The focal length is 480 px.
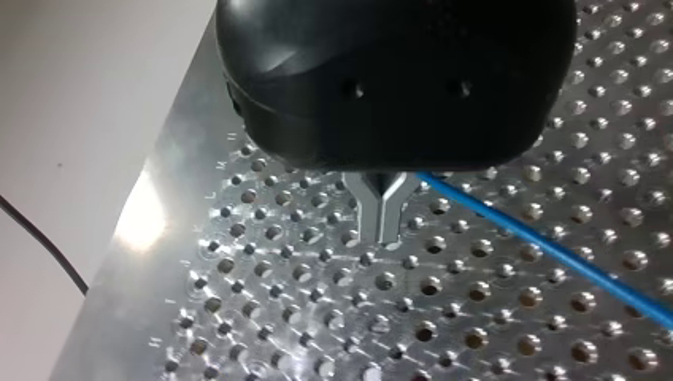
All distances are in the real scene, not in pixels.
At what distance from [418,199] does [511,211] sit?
0.044 m

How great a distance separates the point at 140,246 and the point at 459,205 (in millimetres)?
168

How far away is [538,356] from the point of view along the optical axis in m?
0.193

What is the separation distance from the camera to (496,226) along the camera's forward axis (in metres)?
0.222

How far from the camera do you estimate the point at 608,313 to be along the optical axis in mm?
194

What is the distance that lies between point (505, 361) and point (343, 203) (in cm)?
10.4

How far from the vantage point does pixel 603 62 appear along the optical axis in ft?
0.823

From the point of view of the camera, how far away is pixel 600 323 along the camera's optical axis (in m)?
0.193

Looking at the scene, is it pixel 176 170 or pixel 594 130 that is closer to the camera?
pixel 594 130

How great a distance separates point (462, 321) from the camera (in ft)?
0.673

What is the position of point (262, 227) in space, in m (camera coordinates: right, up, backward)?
(-0.040, -0.014, -0.249)

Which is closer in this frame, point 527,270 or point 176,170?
point 527,270

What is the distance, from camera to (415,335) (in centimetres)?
20.6

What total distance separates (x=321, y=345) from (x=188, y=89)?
0.193 metres

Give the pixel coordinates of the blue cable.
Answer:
[538,243]

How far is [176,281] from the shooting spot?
9.61 inches

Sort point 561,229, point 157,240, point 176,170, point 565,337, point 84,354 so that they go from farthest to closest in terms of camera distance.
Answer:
point 176,170
point 157,240
point 84,354
point 561,229
point 565,337

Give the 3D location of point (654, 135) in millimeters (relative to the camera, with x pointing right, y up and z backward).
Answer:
(146, 30, -225)
